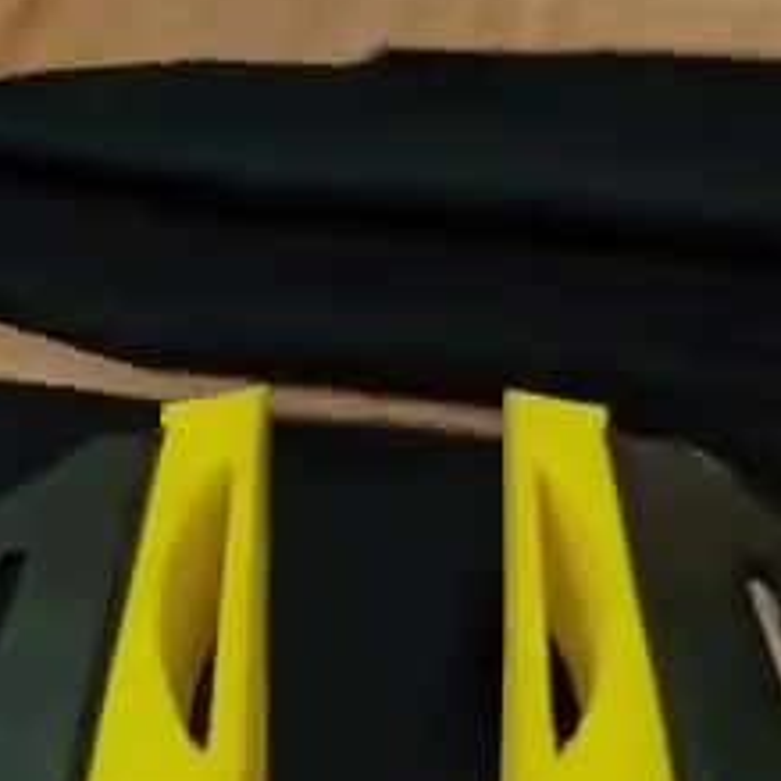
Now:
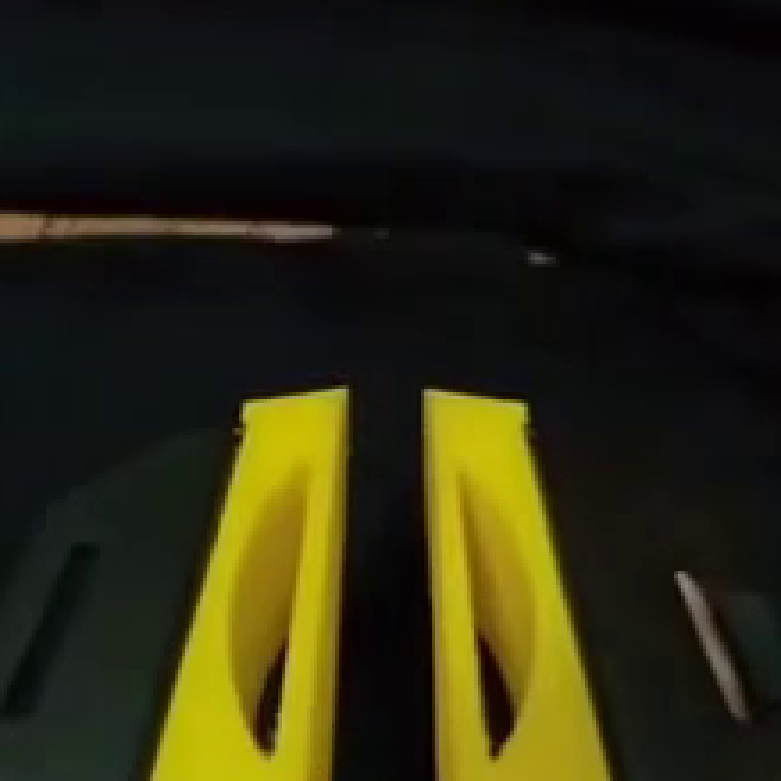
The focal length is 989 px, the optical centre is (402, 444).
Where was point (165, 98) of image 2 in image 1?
[383, 289]
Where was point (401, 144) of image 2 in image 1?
[590, 349]
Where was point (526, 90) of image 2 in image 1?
[705, 298]
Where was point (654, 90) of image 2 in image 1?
out of view
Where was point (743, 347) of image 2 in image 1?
out of view
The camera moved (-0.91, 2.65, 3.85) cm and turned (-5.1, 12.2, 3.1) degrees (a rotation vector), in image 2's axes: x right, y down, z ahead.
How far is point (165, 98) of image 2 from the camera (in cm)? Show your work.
In image 1: (383, 289)
Lens distortion: too large to triangulate
Depth ≈ 30.6 cm
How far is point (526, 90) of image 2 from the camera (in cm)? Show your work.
In image 1: (705, 298)
Lens distortion: too large to triangulate
Depth ≈ 29.0 cm
